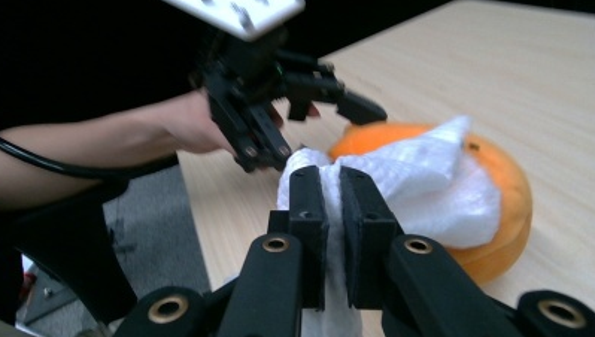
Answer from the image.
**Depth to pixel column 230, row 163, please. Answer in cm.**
40.6cm

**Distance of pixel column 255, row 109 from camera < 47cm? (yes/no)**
Yes

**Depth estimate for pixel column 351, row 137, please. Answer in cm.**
23.1cm

